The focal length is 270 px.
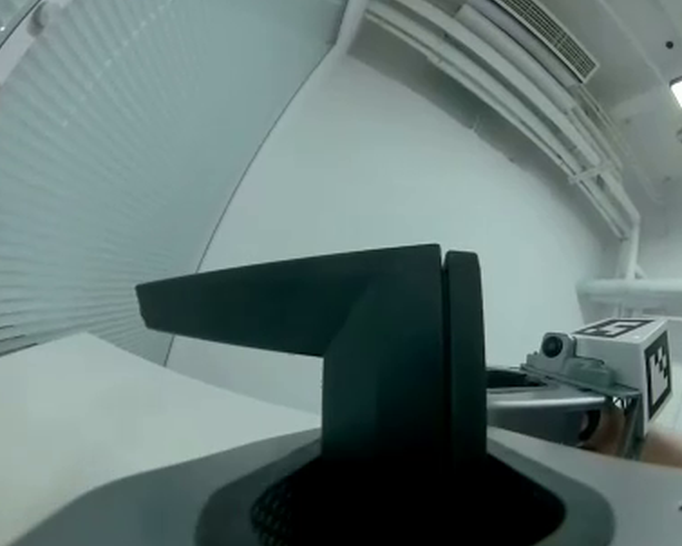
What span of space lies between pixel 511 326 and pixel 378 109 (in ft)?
6.033

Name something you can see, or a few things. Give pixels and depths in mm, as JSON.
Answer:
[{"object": "telephone", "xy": [400, 384], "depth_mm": 75}]

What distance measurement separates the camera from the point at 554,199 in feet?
6.580

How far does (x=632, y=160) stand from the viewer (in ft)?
4.853

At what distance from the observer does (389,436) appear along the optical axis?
7.3 cm

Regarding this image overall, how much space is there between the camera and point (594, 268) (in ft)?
6.750

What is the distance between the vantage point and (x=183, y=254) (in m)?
1.032

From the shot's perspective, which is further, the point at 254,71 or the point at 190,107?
the point at 254,71

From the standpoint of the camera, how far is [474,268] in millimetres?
81

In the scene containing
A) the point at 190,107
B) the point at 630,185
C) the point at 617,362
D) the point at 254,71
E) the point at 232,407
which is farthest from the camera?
the point at 630,185

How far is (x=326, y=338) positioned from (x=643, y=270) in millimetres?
3130

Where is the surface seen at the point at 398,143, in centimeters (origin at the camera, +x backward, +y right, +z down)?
(-170.4, 35.4, -86.5)

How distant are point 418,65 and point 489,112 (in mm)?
707

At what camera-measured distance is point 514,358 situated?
5.740ft

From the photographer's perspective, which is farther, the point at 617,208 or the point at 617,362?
the point at 617,208

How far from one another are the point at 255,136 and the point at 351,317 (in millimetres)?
1318

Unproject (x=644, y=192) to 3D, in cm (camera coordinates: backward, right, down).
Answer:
(-159.5, 285.1, -89.6)

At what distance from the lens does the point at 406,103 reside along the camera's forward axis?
1.757 m
